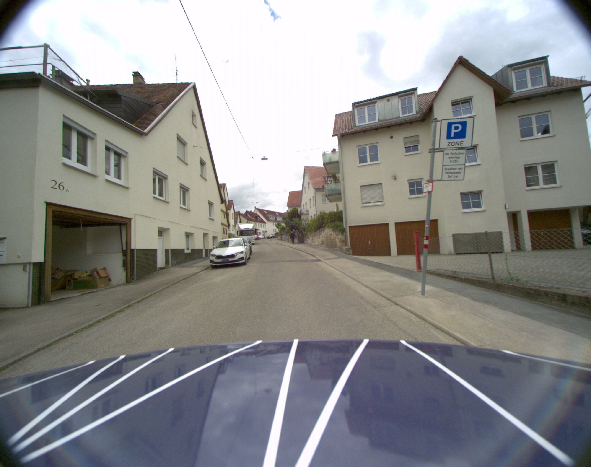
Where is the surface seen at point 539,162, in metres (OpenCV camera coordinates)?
(13.12, -3.96, 11.23)

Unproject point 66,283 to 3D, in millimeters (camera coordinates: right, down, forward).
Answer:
(-8237, 1702, 7434)

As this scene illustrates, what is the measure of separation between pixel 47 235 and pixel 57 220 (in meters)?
0.96

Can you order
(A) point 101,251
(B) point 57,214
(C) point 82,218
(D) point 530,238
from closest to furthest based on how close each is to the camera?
1. (B) point 57,214
2. (C) point 82,218
3. (A) point 101,251
4. (D) point 530,238

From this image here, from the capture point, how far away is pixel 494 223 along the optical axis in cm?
1094

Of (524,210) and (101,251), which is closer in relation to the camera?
(101,251)

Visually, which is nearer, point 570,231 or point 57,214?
point 57,214

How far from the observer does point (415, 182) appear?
12966 mm

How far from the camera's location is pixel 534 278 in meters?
5.08

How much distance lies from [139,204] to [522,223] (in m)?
19.2

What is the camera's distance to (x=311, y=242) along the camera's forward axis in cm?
2319

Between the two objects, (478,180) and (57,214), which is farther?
(478,180)

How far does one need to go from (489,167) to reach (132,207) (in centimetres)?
1737

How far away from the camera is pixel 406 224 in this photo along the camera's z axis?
43.1ft

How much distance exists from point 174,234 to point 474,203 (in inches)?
714

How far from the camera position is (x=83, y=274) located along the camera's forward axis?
7.74m

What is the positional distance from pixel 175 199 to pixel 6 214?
664 centimetres

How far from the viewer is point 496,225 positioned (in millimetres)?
10908

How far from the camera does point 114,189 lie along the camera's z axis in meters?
7.63

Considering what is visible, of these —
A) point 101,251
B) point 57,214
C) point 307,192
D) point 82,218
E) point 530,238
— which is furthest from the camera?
point 307,192

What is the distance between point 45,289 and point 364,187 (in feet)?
47.9

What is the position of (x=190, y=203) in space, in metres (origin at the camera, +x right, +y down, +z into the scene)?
(-6.81, -2.06, 13.36)

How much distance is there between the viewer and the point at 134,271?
835 centimetres
